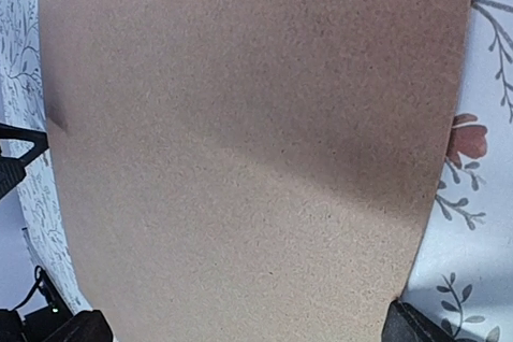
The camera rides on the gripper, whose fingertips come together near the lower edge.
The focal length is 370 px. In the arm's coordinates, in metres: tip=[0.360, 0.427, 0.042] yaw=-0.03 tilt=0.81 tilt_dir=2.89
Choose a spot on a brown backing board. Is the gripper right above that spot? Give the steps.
Brown backing board: pixel (252, 48)
Spot straight below the gripper: (312, 281)
Error right in the picture ≈ -0.025 m
Error up in the picture ≈ 0.073 m
Picture right, in the arm's axes = (cos(yaw), sin(yaw)) = (cos(-0.03), sin(-0.03)) = (1.000, -0.030)
Picture up, in the arm's axes = (-sin(yaw), cos(yaw)) = (0.030, 1.000)
Move = error right × picture right + error up × picture up = -0.025 × (1.000, -0.030) + 0.073 × (0.030, 1.000) = (-0.023, 0.074) m
Goal = tip + move = (0.360, 0.427) + (-0.023, 0.074) = (0.337, 0.501) m
Distance to move = √((-0.023)² + 0.074²) = 0.077 m
Lined up (within 0.02 m)? 0.077 ≥ 0.02, so no
